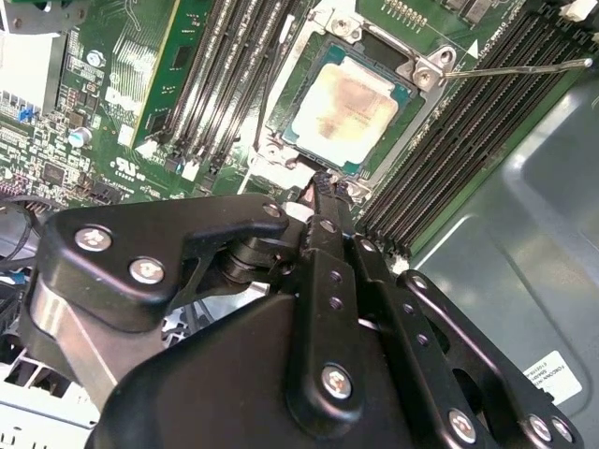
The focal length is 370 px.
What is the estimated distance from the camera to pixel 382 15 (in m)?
0.17

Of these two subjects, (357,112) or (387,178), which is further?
(387,178)

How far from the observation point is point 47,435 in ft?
0.74

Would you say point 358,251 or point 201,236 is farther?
point 358,251

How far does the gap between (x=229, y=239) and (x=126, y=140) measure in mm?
140

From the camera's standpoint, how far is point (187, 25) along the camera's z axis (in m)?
0.15

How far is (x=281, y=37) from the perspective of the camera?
0.565 ft

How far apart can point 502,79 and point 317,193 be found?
0.361 feet

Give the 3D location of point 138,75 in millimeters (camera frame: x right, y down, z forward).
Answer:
(-80, -74, 185)

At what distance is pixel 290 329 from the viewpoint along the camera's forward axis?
0.250 feet

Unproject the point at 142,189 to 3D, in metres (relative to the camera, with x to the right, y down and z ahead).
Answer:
(-0.093, -0.020, 0.222)

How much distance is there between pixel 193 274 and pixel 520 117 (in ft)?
0.59

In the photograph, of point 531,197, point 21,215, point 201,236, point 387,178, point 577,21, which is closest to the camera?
point 201,236

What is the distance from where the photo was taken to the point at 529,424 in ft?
0.26

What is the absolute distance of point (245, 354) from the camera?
0.07 metres

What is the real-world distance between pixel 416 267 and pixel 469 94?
0.11 metres

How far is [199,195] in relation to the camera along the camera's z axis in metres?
0.22

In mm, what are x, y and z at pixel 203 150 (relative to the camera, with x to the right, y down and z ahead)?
(-51, -39, 200)

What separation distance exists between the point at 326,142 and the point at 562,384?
141mm

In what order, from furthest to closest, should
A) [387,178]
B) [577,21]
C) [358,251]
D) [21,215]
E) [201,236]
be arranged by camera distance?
[21,215], [387,178], [577,21], [358,251], [201,236]

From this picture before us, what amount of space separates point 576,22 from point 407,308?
6.02 inches

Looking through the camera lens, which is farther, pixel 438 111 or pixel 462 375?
pixel 438 111

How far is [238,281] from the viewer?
0.358 ft
